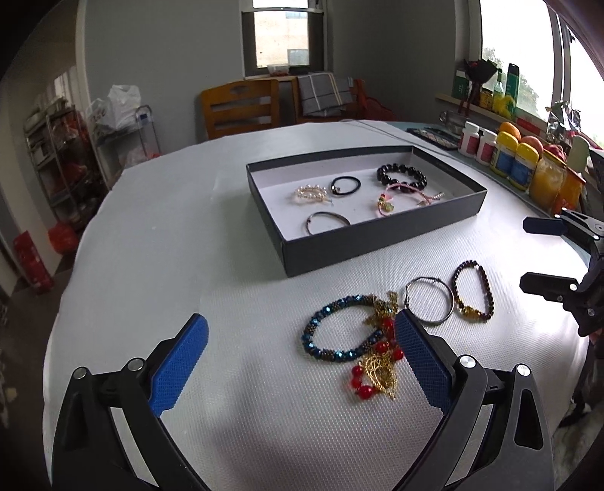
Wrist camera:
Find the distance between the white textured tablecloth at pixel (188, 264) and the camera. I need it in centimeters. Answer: 21.4 centimeters
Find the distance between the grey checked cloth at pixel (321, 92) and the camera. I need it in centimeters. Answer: 104.3 centimeters
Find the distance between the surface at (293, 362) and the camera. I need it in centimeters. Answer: 14.5 centimeters
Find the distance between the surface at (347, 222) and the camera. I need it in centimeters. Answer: 24.6 centimeters
